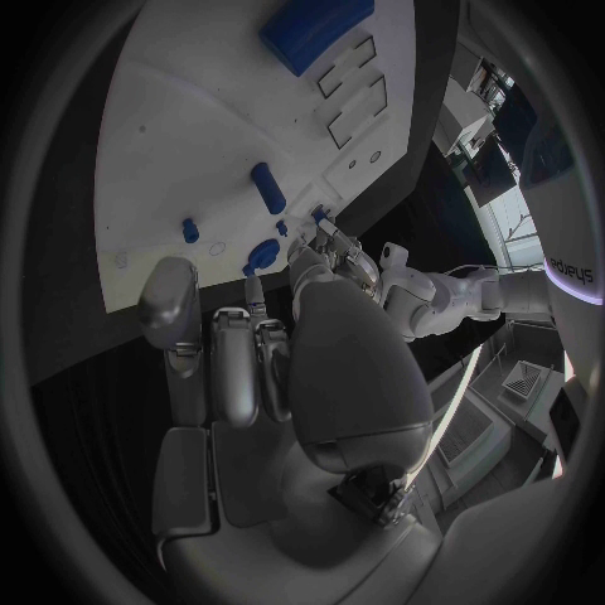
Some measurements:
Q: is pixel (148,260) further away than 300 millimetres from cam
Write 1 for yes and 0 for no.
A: 0
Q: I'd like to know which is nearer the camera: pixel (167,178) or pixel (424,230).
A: pixel (167,178)
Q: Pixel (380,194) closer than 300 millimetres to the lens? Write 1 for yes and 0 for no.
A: 0
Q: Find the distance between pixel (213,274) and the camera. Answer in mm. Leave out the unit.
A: 258
